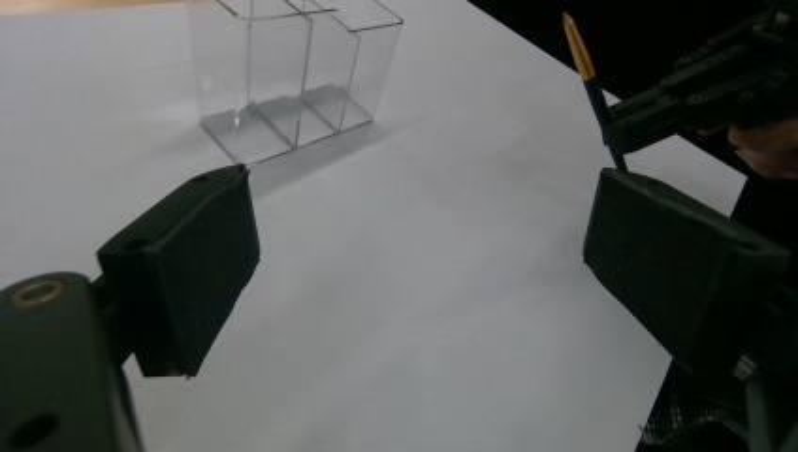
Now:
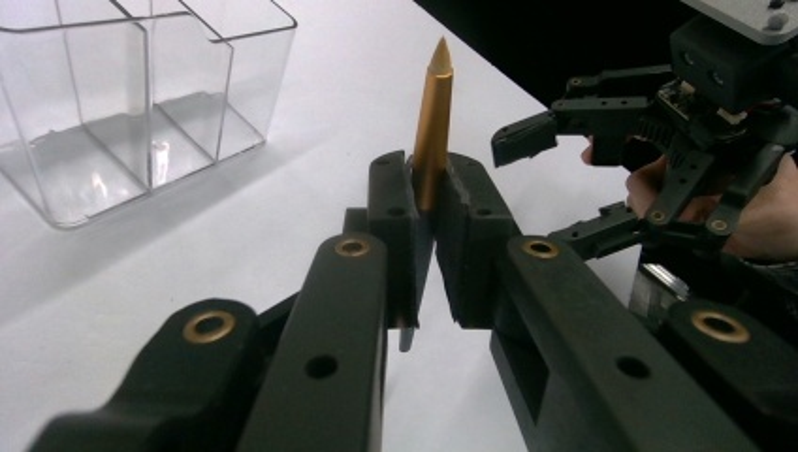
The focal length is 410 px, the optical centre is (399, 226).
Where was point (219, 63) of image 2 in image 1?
[349, 51]
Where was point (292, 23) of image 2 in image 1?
[399, 20]
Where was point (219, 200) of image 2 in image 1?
[341, 157]
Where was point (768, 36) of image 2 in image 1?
out of view
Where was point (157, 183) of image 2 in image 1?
[299, 143]
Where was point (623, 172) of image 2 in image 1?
[707, 157]
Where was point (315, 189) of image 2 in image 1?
[411, 154]
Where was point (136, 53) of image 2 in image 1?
[304, 37]
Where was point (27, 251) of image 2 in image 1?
hidden
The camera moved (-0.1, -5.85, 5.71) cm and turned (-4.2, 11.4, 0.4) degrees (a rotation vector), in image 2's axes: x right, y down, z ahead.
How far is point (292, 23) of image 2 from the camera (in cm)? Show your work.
Same point in image 1: (399, 20)
Lens distortion: small
With the camera's turn undone = (399, 20) rotated by (4.2, -11.4, -0.4) degrees = (313, -24)
Parallax in y = -24 - 23 = -47 px
Pixels from centre = -24 - 226 = -250 px
Depth = (focal length * move down - pixels from centre * move ahead) / parallax = (410 * (-5.85) - (-250) * 5.71) / (-47) = (-2398.5 - (-1427.5)) / (-47) = -971 / (-47) = 20.7 cm
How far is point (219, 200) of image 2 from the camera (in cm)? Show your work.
Same point in image 1: (341, 157)
Lens distortion: small
With the camera's turn undone = (341, 157) rotated by (4.2, -11.4, -0.4) degrees = (252, 122)
Parallax in y = 122 - 200 = -78 px
Pixels from centre = 122 - 226 = -104 px
Depth = (focal length * move down - pixels from centre * move ahead) / parallax = (410 * (-5.85) - (-104) * 5.71) / (-78) = (-2398.5 - (-593.84)) / (-78) = -1804.66 / (-78) = 23.1 cm
